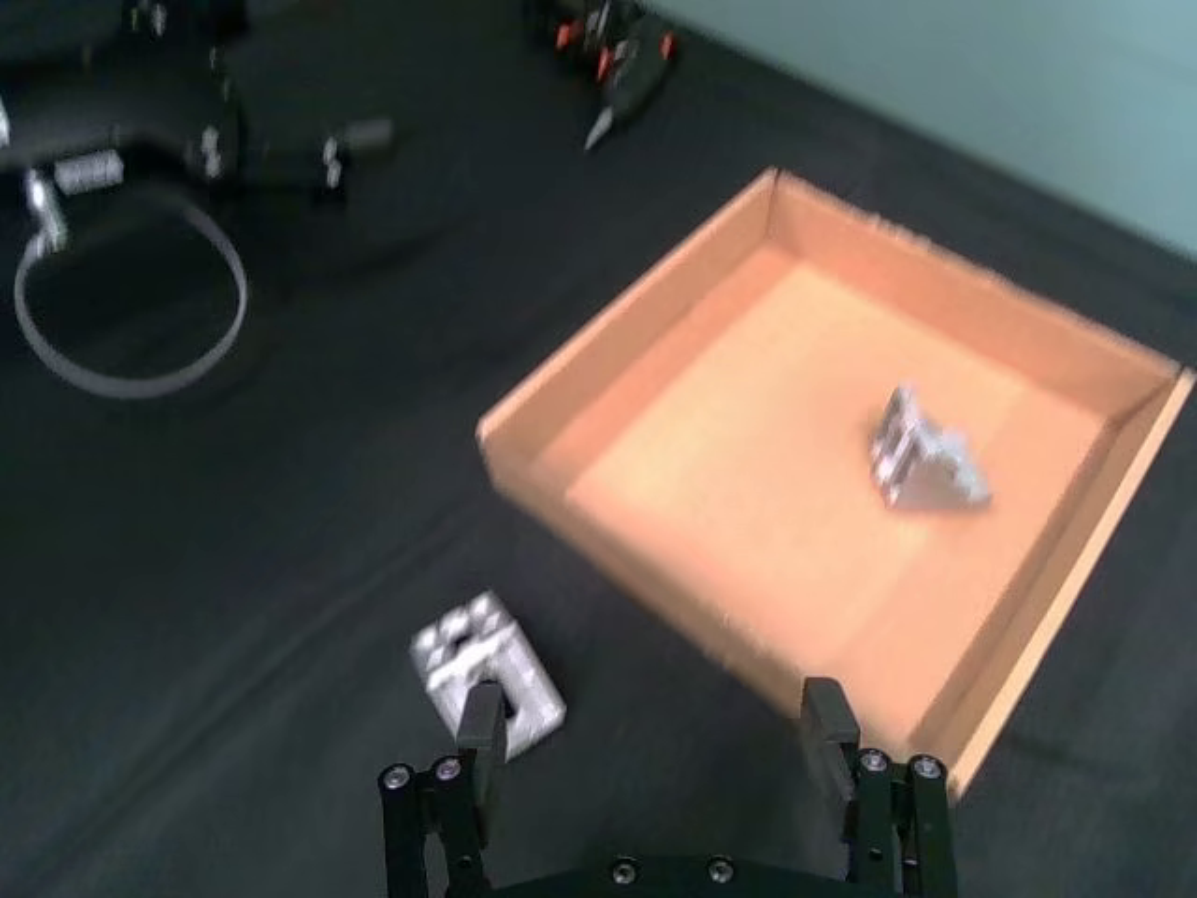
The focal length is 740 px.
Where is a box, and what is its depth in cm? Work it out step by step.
Position in the image: (618, 547)
Edge pixels: (590, 323), (1075, 592)
Size in pixels = √((1075 - 590)² + (592 - 323)²) = 555 px
True size ≈ 20.2 cm
Depth = focal length × true size / size in pixels = 740 × 20.2 / 555 = 26.9 cm
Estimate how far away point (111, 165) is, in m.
0.27
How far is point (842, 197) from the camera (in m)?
0.41
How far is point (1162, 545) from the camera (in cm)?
29.4
